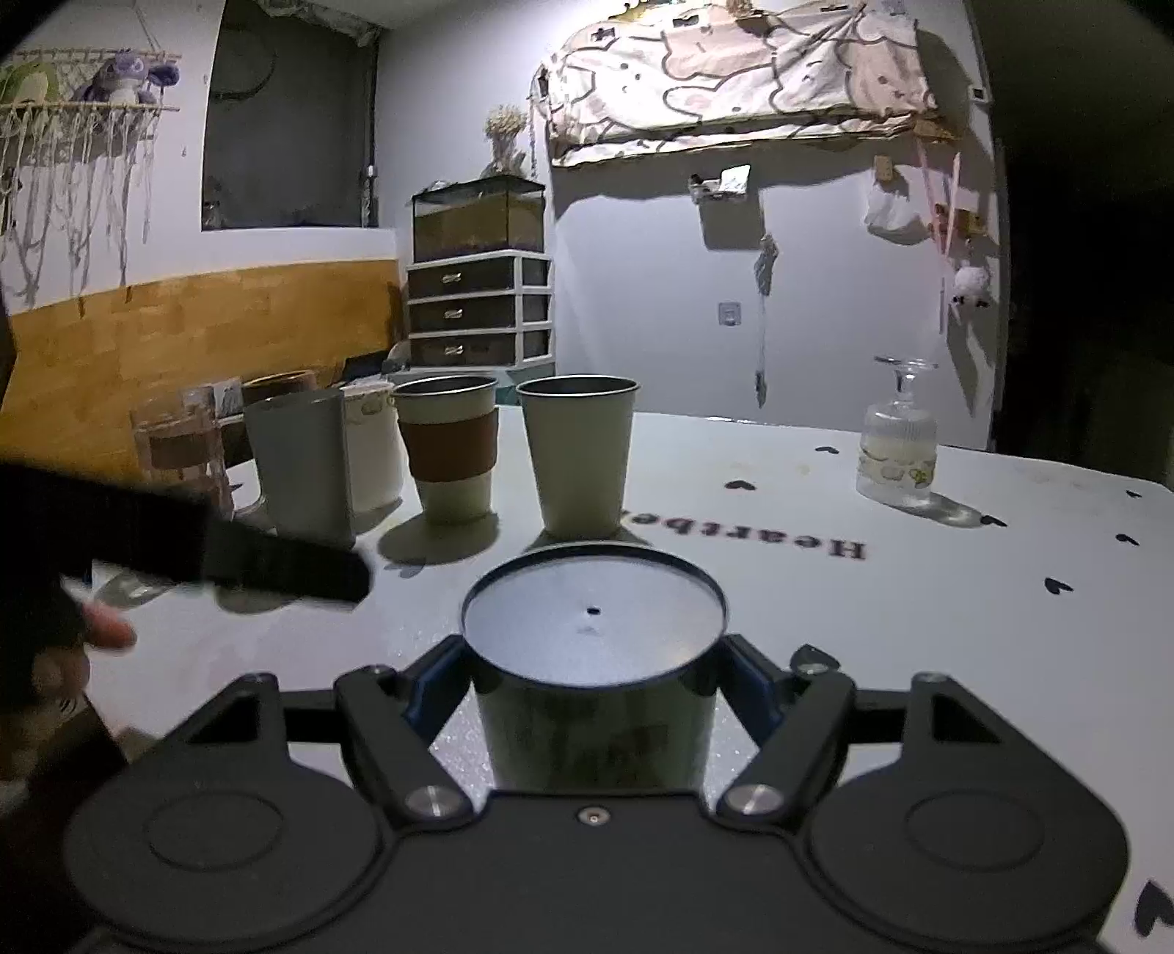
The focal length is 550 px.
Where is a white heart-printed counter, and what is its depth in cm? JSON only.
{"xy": [954, 588], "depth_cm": 28.2}
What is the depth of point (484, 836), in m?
0.050
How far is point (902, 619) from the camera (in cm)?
26.1
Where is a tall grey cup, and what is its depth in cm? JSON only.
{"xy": [301, 463], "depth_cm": 31.3}
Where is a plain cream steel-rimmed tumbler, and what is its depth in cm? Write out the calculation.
Location: (580, 456)
Edges: (531, 460), (629, 455)
Apparent span = sqrt((629 - 531)^2 + (460 - 455)^2) = 98 px
Actual span ≈ 6.4 cm
Depth = focal length * actual span / apparent span = 550 * 6.4 / 98 = 35.9 cm
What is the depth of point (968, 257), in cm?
89.0
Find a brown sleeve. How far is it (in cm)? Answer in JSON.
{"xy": [448, 452], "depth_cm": 37.0}
